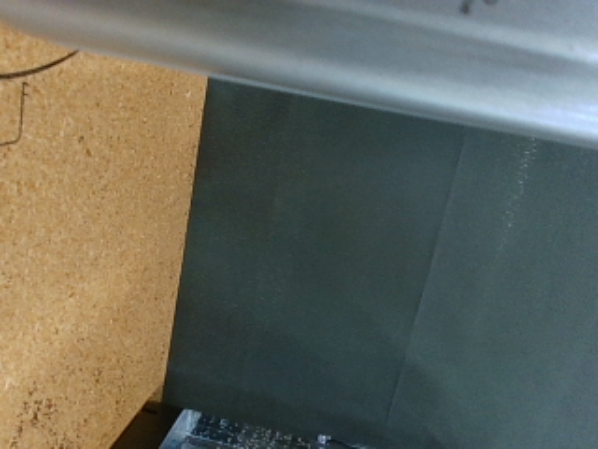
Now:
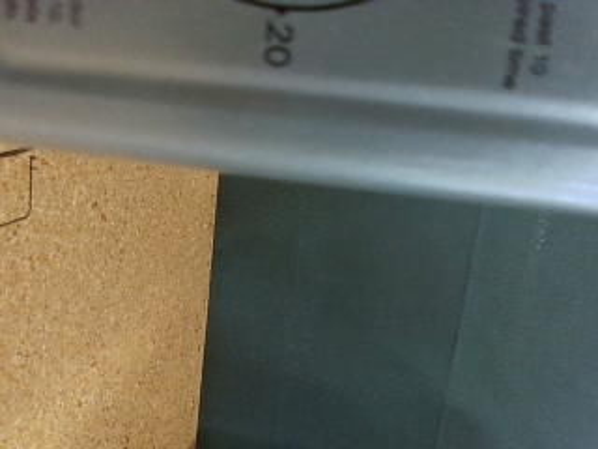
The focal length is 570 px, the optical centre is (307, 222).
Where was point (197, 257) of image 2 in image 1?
[175, 205]
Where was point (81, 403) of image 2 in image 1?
[58, 330]
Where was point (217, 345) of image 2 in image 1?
[190, 293]
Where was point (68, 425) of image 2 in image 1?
[45, 350]
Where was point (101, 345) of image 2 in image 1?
[80, 277]
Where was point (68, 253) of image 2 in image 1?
[53, 183]
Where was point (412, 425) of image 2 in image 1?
[371, 380]
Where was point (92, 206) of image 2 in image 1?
[78, 140]
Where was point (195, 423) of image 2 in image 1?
[164, 367]
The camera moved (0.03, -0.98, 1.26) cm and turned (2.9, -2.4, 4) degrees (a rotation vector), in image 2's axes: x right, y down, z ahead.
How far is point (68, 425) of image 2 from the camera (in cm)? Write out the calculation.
Same point in image 1: (45, 350)
Lens distortion: small
Without the rotation = (45, 350) rotated by (-2.9, 2.4, -4) degrees = (81, 395)
Parallax in y = 395 - 425 = -30 px
Pixels from centre = 395 - 222 = 173 px
Depth = (focal length × move down - pixels from centre × move ahead) / parallax = (570 × (-0.98) - 173 × 1.26) / (-30) = (-558.6 - 217.98) / (-30) = -776.58 / (-30) = 25.9 cm
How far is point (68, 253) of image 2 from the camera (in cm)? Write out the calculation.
Same point in image 1: (53, 183)
Lens distortion: small
Without the rotation = (53, 183) rotated by (-2.9, 2.4, -4) degrees = (80, 229)
Parallax in y = 229 - 253 = -24 px
Pixels from centre = 229 - 222 = 7 px
Depth = (focal length × move down - pixels from centre × move ahead) / parallax = (570 × (-0.98) - 7 × 1.26) / (-24) = (-558.6 - 8.82) / (-24) = -567.42 / (-24) = 23.6 cm
